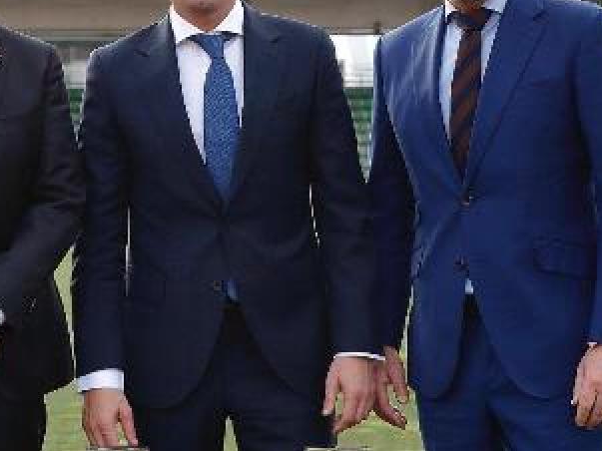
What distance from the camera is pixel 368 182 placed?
317 cm

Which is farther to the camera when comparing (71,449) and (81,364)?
(71,449)

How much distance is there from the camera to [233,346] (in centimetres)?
307

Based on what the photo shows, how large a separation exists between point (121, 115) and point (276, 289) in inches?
17.1

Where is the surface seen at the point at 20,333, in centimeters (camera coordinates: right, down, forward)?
(-51, 20, 296)

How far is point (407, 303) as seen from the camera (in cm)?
317

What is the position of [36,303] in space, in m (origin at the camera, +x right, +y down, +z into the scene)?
(-0.49, 0.14, 3.01)

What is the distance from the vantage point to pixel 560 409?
2.93 m

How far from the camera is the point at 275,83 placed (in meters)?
3.06

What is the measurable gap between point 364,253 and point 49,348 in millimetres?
609

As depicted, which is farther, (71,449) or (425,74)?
(71,449)

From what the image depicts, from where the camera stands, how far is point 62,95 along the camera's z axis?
3.06 m

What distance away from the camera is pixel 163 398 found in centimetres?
303

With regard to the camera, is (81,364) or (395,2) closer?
(81,364)

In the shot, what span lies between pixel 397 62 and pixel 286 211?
0.35 meters

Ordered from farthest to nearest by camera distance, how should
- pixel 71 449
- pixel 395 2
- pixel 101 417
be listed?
pixel 395 2
pixel 71 449
pixel 101 417

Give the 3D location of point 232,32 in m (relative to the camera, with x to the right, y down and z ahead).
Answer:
(-0.13, -0.36, 3.09)

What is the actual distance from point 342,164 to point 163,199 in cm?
34

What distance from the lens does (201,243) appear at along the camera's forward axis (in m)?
3.05

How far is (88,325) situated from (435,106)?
752mm

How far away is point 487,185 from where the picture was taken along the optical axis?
2.95 metres

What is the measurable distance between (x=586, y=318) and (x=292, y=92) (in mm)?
676

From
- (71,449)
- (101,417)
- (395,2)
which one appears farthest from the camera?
(395,2)
